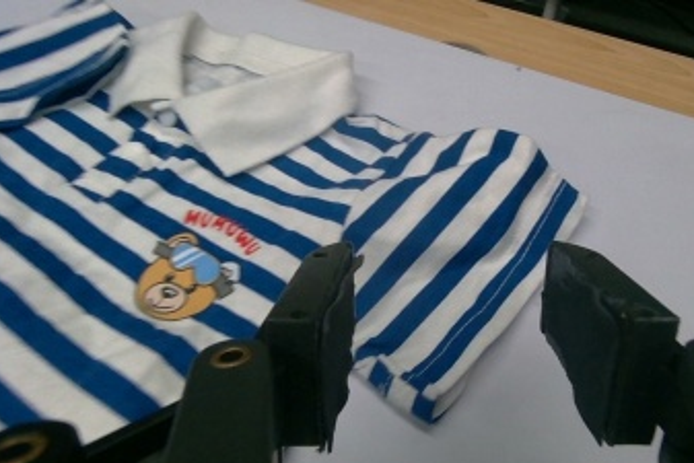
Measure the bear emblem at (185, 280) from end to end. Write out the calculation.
Real size ~ 2.9 cm
Opposite edges: (159, 318), (205, 252)
Size in the image = sqrt((205 - 159)**2 + (318 - 252)**2) = 80 px
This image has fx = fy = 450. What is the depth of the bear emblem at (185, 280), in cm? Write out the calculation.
Distance from the camera = focal length * real size / size in the image = 450 * 2.9 / 80 = 16.3 cm
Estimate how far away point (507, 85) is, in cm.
24.6
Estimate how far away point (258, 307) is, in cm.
15.6
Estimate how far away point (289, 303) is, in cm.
7.6
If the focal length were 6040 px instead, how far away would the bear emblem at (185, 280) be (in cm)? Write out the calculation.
Distance from the camera = focal length * real size / size in the image = 6040 * 2.9 / 80 = 218.9 cm
